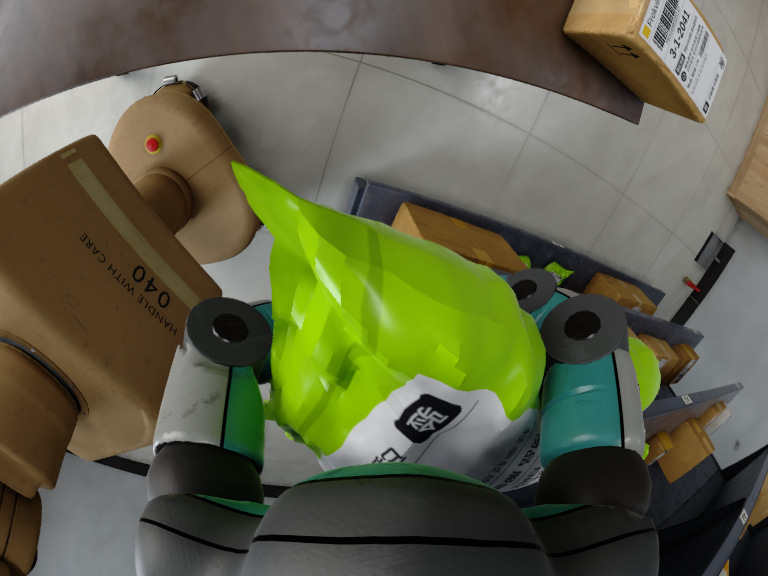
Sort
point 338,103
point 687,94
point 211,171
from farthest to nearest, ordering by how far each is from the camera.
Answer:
1. point 338,103
2. point 211,171
3. point 687,94

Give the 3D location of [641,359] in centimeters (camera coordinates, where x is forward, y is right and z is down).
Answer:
(10.0, 9.8, 2.7)

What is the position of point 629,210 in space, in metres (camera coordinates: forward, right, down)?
(1.229, 1.133, -0.358)

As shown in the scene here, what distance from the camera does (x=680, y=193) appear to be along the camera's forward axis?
47.46 inches

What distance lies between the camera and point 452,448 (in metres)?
0.061

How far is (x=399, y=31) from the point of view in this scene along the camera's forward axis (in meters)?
0.208

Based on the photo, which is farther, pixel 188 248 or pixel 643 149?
pixel 643 149

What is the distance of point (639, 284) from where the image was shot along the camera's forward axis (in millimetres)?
1345

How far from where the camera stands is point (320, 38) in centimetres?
20.4

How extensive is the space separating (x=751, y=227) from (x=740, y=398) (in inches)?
46.31

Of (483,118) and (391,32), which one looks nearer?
(391,32)

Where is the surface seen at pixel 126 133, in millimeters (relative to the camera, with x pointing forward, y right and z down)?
(557, -597, -358)

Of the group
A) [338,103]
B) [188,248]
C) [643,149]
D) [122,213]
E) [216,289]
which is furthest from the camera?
[643,149]

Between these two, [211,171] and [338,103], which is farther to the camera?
[338,103]

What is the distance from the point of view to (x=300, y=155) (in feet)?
3.045

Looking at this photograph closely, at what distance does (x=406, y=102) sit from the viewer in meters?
0.876

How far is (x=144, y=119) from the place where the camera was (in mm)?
552

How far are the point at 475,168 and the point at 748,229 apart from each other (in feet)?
7.449

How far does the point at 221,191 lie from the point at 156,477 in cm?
78.5

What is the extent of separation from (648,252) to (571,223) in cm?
68.5

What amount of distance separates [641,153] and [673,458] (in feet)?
3.881

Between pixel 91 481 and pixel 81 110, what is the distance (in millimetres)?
2781

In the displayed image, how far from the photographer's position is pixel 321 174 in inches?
38.46
